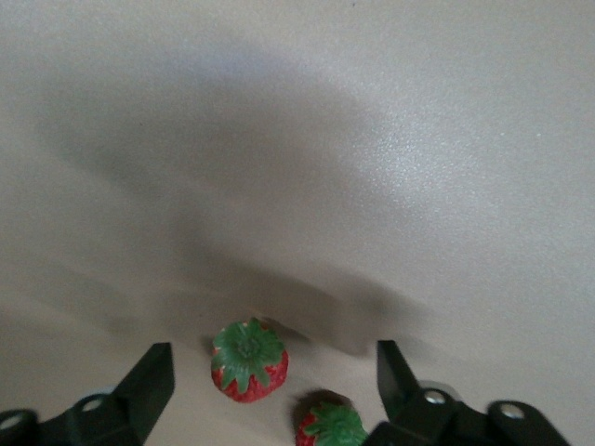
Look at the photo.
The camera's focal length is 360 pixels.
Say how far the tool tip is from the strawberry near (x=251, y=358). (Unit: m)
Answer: 0.024 m
